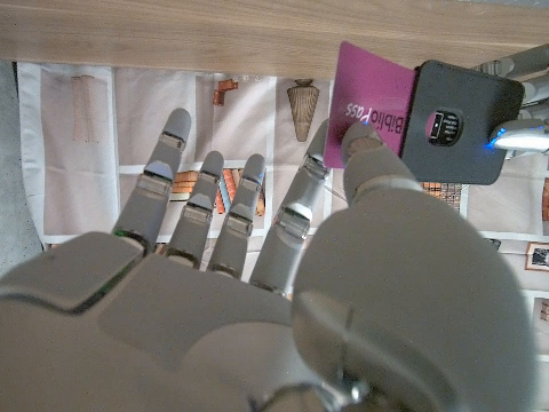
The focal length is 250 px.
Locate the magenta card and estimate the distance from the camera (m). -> <372, 105>, 0.16 m
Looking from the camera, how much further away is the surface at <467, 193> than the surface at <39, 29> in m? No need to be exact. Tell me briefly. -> 0.33 m behind.
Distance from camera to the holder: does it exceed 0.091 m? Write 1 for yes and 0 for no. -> 1
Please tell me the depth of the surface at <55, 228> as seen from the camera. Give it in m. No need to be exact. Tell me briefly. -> I'd say 0.51 m.
